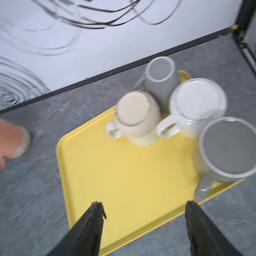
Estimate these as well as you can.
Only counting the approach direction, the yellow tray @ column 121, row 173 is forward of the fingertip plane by 18 centimetres.
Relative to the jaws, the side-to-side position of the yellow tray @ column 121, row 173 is 5 centimetres left.
